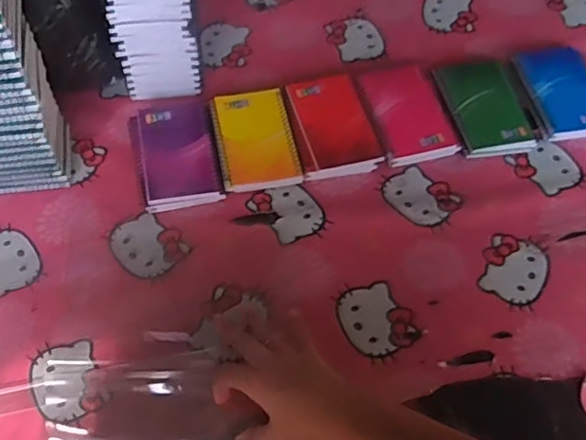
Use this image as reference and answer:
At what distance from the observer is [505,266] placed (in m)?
0.682

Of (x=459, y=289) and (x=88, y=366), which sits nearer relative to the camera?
(x=88, y=366)

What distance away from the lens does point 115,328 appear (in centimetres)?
60.0

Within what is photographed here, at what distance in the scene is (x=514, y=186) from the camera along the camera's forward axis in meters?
0.744

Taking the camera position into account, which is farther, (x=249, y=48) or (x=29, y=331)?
(x=249, y=48)

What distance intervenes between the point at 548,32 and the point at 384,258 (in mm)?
448

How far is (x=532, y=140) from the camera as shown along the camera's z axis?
76.9 centimetres

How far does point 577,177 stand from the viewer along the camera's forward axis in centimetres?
75.9

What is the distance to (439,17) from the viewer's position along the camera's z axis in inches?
34.93

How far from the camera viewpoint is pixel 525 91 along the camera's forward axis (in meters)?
0.807

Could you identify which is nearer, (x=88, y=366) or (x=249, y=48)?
(x=88, y=366)

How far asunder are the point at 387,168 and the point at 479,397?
27.9cm

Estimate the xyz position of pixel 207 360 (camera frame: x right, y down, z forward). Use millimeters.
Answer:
(-90, 146, 594)

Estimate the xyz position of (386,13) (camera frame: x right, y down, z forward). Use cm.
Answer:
(12.2, -27.9, 86.6)

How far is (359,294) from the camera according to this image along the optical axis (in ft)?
2.122

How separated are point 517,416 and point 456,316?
0.114 metres

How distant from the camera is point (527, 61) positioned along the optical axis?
82.4 cm

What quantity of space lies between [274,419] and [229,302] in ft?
0.510

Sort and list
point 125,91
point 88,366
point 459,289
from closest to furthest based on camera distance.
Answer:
point 88,366
point 459,289
point 125,91

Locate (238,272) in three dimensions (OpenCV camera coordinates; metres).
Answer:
(-0.062, 0.059, 0.638)

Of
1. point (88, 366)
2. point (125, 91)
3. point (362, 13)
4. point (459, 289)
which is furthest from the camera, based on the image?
point (362, 13)

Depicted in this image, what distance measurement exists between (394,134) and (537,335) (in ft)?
0.906

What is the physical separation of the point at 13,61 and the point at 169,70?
23.1 cm
